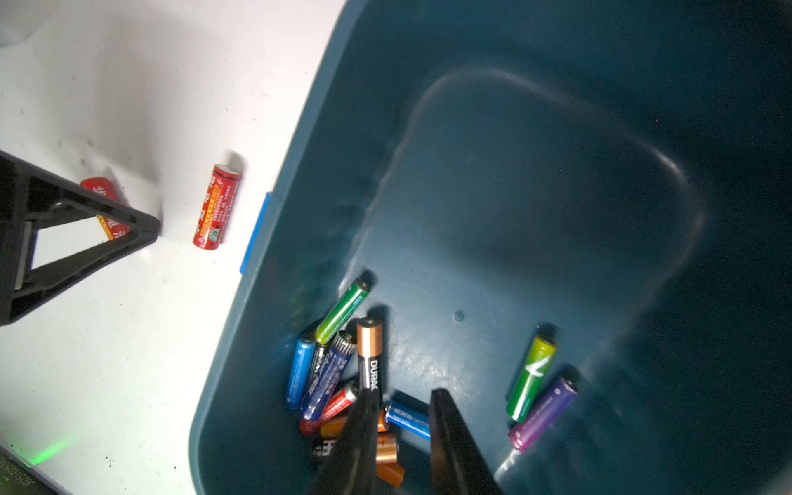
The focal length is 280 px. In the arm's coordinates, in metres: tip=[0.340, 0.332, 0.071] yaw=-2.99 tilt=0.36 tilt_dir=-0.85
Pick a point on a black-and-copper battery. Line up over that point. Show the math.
Black-and-copper battery: pixel (370, 355)
Spot straight below the gripper: (420, 326)
Error right in the picture ≈ -0.025 m
Error up in the picture ≈ -0.012 m
Picture right, in the arm's axes = (cos(yaw), sin(yaw)) = (cos(-2.99), sin(-2.99)) = (-0.989, -0.151)
Picture up, in the arm's axes = (-sin(yaw), cos(yaw)) = (0.151, -0.989)
Move = error right × picture right + error up × picture up = -0.025 × (-0.989, -0.151) + (-0.012) × (0.151, -0.989) = (0.023, 0.016) m
Goal = tip + move = (0.340, 0.332) + (0.023, 0.016) = (0.363, 0.348) m
Length of the move = √(0.023² + 0.016²) = 0.028 m
Lined up before moving (within 0.02 m)? 0.028 ≥ 0.02, so no
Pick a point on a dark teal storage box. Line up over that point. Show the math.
Dark teal storage box: pixel (325, 128)
Spot straight below the gripper: (420, 326)
Error right in the picture ≈ -0.026 m
Error up in the picture ≈ 0.087 m
Picture right, in the arm's axes = (cos(yaw), sin(yaw)) = (cos(-2.99), sin(-2.99)) = (-0.989, -0.151)
Picture up, in the arm's axes = (-sin(yaw), cos(yaw)) = (0.151, -0.989)
Move = error right × picture right + error up × picture up = -0.026 × (-0.989, -0.151) + 0.087 × (0.151, -0.989) = (0.039, -0.082) m
Goal = tip + move = (0.340, 0.332) + (0.039, -0.082) = (0.379, 0.250) m
Length of the move = √(0.039² + (-0.082)²) = 0.091 m
Lined up before moving (within 0.02 m)? 0.091 ≥ 0.02, so no
